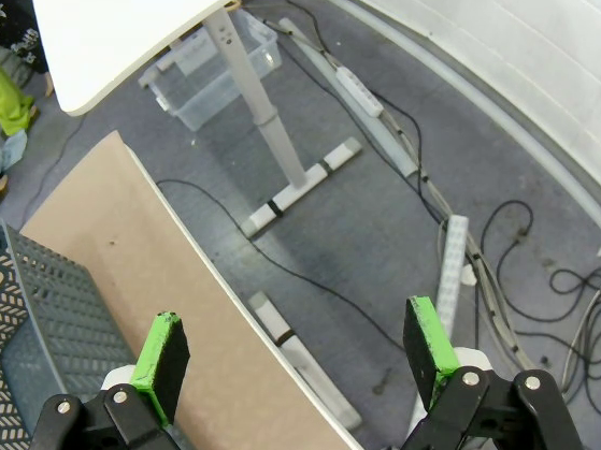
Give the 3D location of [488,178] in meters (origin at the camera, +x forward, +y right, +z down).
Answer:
(1.226, 0.640, -0.158)

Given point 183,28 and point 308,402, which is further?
point 183,28

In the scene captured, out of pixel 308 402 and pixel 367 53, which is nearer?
pixel 308 402

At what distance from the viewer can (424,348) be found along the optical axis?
0.358 feet

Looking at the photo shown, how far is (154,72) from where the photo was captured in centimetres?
162.6

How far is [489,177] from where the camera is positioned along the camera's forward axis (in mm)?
1227

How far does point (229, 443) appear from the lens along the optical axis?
29.9 cm

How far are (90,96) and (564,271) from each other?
1.335 metres

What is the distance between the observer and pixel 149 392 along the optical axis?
96 mm

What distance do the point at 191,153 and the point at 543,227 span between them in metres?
1.350

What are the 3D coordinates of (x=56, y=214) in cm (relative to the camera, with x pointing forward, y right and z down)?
(42.9, -30.7, -1.4)

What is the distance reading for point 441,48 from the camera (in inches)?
53.28

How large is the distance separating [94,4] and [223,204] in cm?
91.4

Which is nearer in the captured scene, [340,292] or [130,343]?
[130,343]

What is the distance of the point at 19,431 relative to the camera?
1.087 ft

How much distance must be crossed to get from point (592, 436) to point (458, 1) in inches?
58.30

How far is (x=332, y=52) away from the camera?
154.6 centimetres

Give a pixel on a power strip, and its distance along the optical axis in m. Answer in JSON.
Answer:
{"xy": [453, 272], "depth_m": 1.133}
